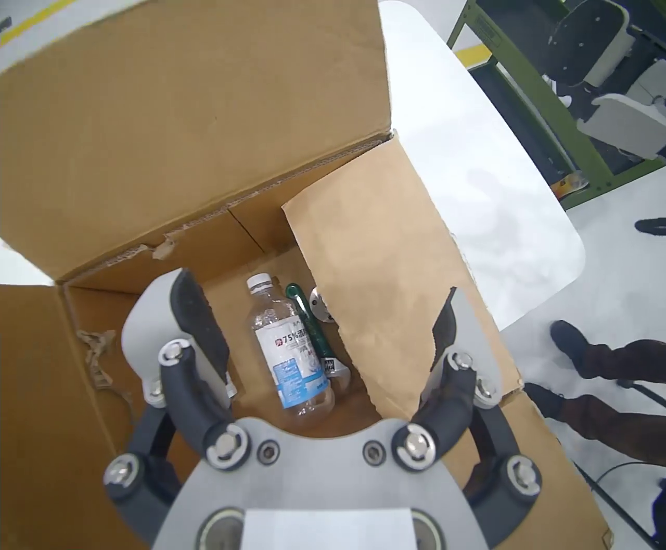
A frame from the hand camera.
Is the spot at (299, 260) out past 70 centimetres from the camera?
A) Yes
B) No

B

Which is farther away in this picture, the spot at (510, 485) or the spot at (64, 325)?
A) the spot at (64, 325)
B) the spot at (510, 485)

A

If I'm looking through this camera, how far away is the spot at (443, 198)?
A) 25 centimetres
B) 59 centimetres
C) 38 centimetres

C

